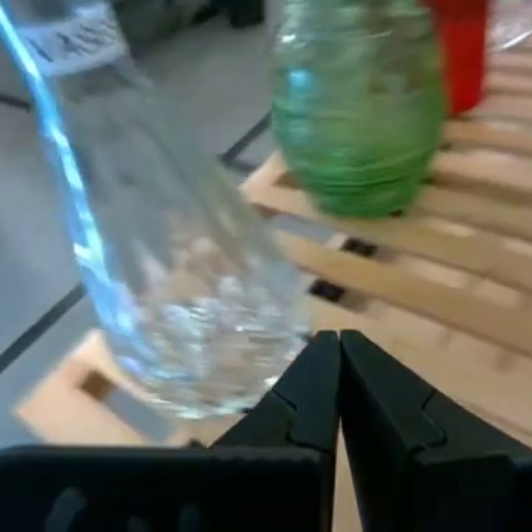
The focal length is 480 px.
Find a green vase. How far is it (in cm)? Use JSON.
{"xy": [359, 102], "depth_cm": 16.9}
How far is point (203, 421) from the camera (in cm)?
15.0
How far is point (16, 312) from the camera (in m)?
1.778
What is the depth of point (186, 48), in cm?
311.8
